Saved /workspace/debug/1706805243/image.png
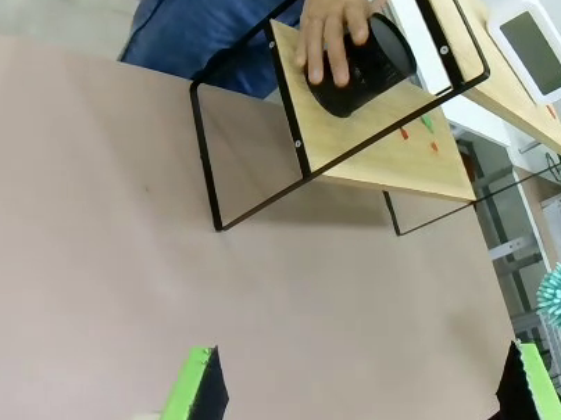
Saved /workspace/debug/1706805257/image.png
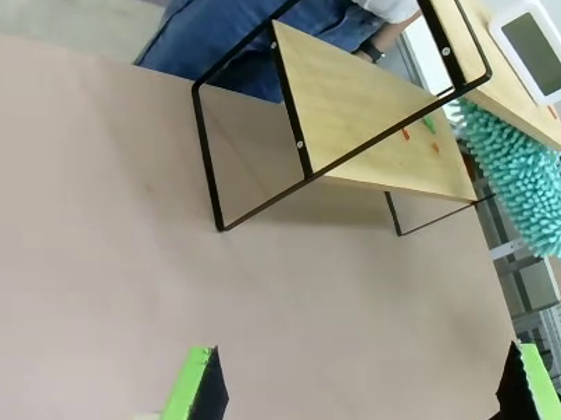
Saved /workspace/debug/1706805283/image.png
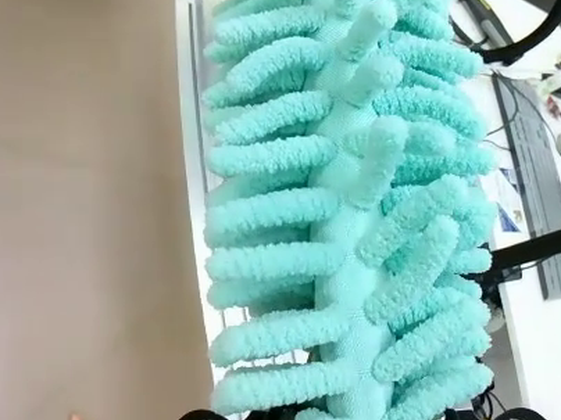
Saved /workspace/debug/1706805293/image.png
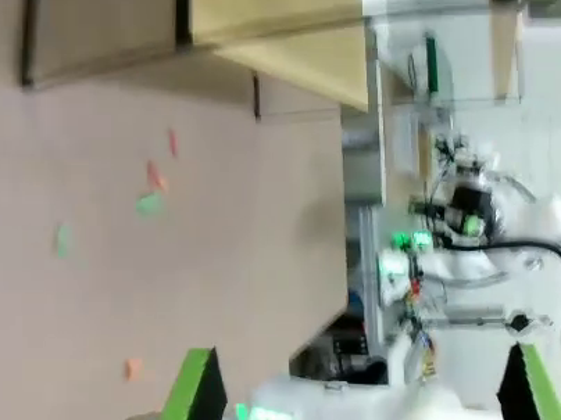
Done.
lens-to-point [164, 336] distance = 0.518 m
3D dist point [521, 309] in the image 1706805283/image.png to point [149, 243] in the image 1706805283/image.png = 0.555 m
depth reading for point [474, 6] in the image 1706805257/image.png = 0.544 m
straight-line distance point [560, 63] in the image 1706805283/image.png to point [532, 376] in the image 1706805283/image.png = 0.717 m
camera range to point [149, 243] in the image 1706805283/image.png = 0.474 m
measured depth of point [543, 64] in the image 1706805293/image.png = 3.382 m
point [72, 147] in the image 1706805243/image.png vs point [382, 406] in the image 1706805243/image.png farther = point [382, 406] in the image 1706805243/image.png
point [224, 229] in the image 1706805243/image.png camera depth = 0.626 m
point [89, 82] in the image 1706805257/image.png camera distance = 0.587 m
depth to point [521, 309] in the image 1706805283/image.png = 0.694 m
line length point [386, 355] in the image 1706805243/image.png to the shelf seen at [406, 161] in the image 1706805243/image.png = 0.315 m
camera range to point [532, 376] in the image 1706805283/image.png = 0.667 m
